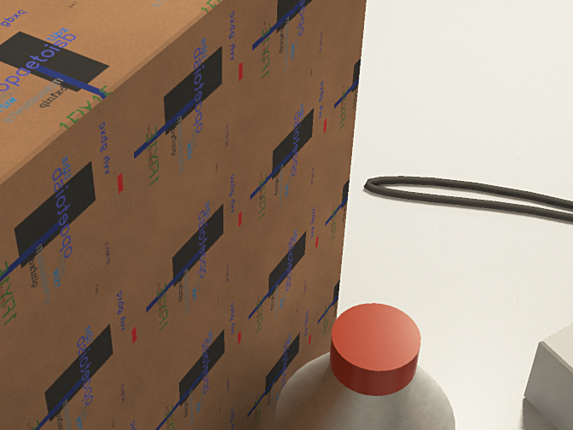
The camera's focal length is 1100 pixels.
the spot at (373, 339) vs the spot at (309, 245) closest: spot at (373, 339)
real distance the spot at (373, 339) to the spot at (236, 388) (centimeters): 6.9
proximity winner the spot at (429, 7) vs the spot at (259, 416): spot at (259, 416)
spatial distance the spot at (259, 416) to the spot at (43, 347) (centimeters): 18.7
